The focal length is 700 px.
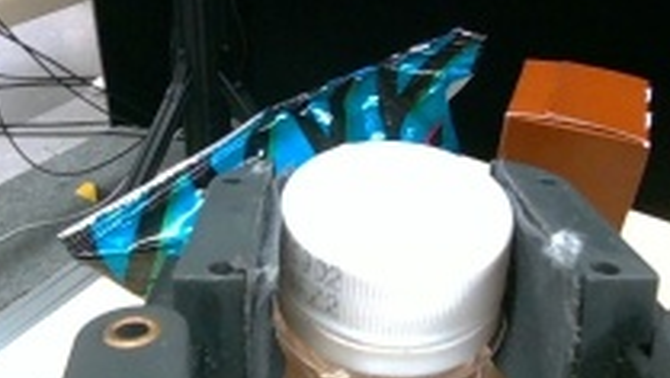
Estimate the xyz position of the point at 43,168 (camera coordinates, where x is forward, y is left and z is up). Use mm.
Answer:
(1710, 723, 53)

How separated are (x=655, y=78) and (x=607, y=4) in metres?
0.137

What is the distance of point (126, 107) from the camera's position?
4.958 feet

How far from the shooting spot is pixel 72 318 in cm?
42.1

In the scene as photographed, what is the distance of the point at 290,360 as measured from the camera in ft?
0.296

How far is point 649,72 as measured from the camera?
1072 mm

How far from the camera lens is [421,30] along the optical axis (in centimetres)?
123.8

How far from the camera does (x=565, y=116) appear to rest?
0.241m

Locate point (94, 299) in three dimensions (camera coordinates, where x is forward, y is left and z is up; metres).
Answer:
(0.435, 0.150, -0.069)

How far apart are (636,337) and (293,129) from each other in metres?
0.171

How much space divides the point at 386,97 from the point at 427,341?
0.626 ft

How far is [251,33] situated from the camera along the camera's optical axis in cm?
143.8

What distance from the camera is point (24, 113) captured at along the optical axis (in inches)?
75.62

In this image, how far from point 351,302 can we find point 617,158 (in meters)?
0.184

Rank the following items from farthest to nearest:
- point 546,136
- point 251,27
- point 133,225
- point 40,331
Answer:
1. point 251,27
2. point 40,331
3. point 546,136
4. point 133,225

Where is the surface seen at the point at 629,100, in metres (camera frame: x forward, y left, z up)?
(0.255, -0.108, 0.033)

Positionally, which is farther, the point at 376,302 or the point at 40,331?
the point at 40,331

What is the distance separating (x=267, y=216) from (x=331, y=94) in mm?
161

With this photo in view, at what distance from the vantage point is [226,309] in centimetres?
7.5

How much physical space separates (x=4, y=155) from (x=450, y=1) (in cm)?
119.8

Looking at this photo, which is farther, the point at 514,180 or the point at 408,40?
the point at 408,40

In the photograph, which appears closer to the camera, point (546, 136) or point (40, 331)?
point (546, 136)

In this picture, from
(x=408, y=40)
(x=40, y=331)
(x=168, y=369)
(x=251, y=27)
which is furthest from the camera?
(x=251, y=27)
